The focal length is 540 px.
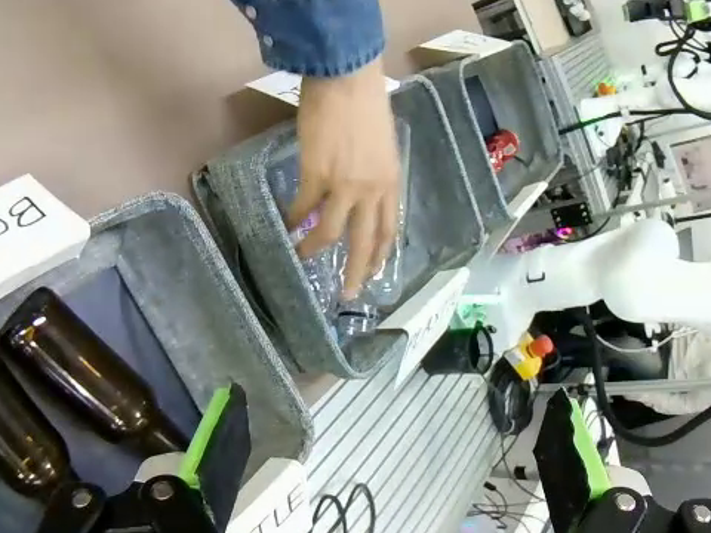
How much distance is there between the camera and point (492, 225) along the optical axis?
2.259 feet

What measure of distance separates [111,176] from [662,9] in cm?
63.2

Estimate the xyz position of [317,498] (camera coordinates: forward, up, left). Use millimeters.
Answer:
(685, -315, 51)

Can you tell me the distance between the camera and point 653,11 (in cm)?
53.2

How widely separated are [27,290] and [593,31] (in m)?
2.50

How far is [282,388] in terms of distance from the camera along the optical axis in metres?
0.38

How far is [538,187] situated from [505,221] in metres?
0.12

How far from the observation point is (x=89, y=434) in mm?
356

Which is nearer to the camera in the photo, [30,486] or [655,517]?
[655,517]

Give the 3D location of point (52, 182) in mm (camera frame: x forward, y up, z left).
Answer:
(367, 65, 234)

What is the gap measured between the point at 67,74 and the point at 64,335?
0.713 feet

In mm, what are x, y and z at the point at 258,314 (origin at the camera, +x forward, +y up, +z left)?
(472, -43, 86)

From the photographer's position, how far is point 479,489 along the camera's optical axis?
989 millimetres

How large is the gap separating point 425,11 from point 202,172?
52.4cm

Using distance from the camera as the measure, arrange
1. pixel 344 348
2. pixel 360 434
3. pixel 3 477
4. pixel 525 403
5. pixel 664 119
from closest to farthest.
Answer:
1. pixel 3 477
2. pixel 344 348
3. pixel 360 434
4. pixel 525 403
5. pixel 664 119

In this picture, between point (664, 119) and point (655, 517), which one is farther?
point (664, 119)

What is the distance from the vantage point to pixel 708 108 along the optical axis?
1412 millimetres

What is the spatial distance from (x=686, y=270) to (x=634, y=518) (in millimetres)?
776

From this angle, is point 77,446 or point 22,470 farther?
point 77,446

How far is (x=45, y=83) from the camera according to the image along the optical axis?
36.6cm

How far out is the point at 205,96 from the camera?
48.0 centimetres

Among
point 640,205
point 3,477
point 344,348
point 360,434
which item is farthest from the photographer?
point 640,205

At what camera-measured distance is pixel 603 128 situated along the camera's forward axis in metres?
1.74
